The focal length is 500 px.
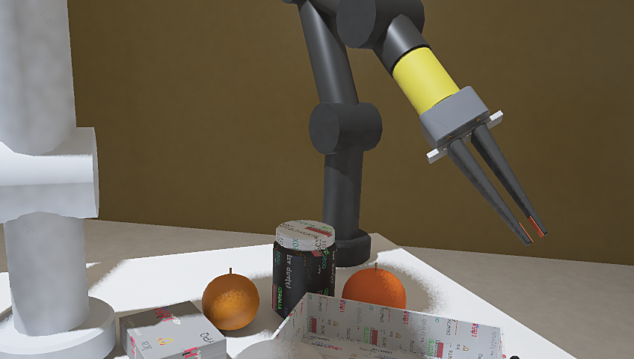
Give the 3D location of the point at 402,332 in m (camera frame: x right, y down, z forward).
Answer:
(0.086, 0.154, 0.506)

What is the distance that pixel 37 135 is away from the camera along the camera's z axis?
1.350 ft

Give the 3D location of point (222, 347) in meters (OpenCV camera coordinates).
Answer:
(-0.088, 0.157, 0.470)

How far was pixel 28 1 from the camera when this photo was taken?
0.382 m

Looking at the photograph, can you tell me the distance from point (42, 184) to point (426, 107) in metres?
0.375

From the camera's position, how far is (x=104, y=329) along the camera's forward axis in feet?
1.551

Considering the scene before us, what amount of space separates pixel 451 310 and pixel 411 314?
130 millimetres

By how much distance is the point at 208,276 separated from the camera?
67.4 cm

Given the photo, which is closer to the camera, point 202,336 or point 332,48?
point 202,336

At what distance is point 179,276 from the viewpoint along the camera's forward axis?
2.201 feet

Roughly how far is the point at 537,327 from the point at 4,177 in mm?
2582

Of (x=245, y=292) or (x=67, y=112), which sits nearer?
(x=67, y=112)

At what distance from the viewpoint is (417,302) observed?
2.042 feet

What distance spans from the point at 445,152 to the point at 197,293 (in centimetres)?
34.3

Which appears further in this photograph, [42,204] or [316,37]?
[316,37]

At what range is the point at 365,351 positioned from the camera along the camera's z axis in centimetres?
50.4

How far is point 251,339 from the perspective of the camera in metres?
0.524
